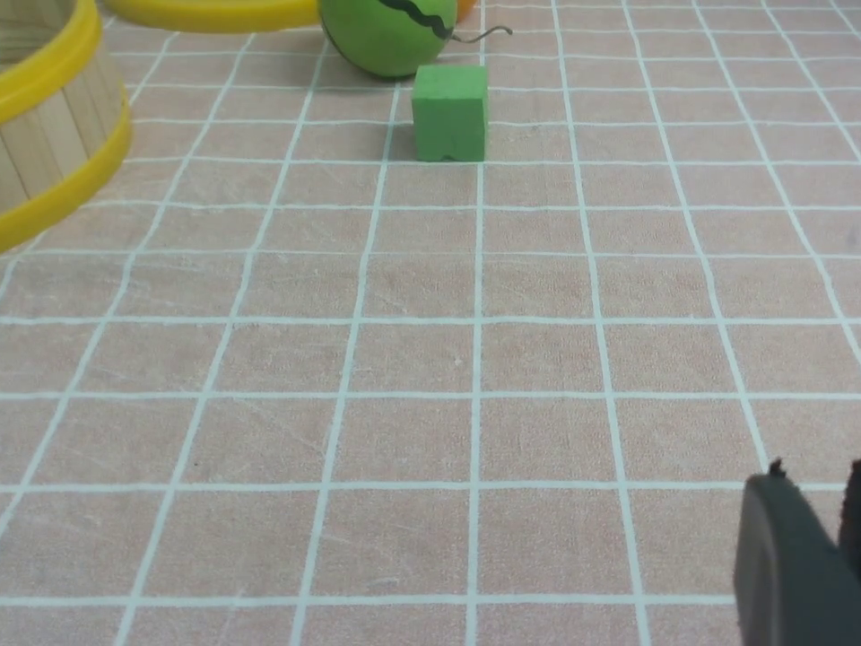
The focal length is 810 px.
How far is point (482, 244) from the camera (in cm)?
35.6
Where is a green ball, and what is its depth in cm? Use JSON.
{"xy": [390, 34], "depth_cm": 43.0}
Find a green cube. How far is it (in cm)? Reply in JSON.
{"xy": [449, 88], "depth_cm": 38.8}
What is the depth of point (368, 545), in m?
0.246
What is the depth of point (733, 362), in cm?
30.4
